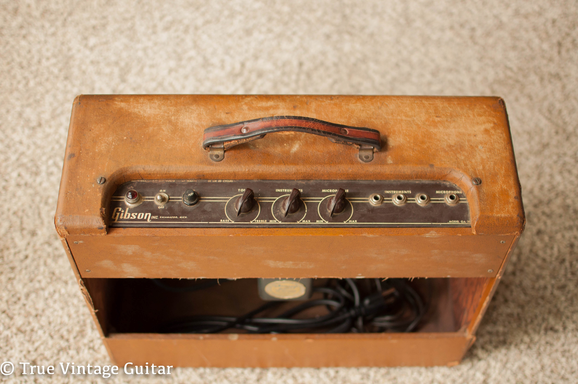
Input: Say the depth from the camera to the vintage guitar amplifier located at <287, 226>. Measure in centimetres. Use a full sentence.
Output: Relative to the camera, the vintage guitar amplifier located at <287, 226> sits at a depth of 83.8 centimetres.
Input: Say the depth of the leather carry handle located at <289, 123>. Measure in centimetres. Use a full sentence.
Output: Relative to the camera, the leather carry handle located at <289, 123> sits at a depth of 81.2 centimetres.
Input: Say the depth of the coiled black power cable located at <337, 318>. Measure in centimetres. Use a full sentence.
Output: Relative to the camera, the coiled black power cable located at <337, 318> sits at a depth of 108.6 centimetres.
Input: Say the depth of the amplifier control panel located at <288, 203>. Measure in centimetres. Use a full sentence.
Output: Relative to the camera, the amplifier control panel located at <288, 203> sits at a depth of 82.7 centimetres.
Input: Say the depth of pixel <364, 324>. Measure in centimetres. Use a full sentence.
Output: Relative to the camera, pixel <364, 324> sits at a depth of 110.9 centimetres.
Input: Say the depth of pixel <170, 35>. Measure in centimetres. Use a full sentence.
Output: Relative to the camera, pixel <170, 35> sits at a depth of 145.2 centimetres.
